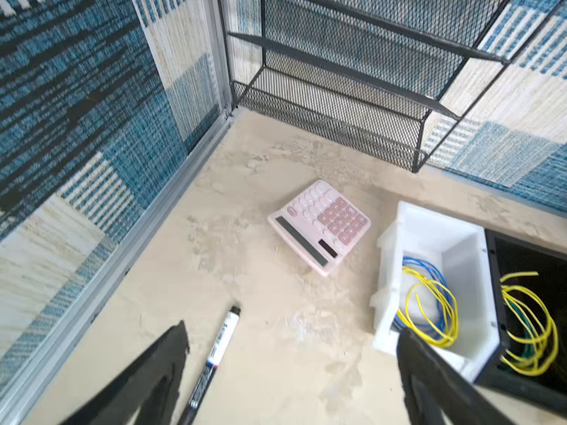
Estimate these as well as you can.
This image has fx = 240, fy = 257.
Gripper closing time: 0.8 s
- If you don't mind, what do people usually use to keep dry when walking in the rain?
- An umbrella or a raincoat
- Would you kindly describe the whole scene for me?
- A light, marbled-looking surface is bordered by panels with a blue, white and dark pattern, and a black mesh rack stands at the back. A pink calculator lies near the middle, with a marker closer to the camera. On the right, a white bin and a black bin hold coiled cables, and dark gripper fingers show at the bottom edge.
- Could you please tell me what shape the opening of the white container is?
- Roughly rectangular
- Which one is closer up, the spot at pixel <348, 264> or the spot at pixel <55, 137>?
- the spot at pixel <55, 137>
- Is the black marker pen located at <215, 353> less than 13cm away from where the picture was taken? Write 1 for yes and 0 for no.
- 0
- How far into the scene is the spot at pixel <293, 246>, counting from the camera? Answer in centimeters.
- 33.3cm
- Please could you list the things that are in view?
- Calculator, marker, white bin, black bin, coiled cables, black mesh rack, patterned panels, gripper fingers
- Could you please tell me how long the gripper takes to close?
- The gripper takes 0.8 s to close.
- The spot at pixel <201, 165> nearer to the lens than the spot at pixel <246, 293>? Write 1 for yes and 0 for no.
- 0
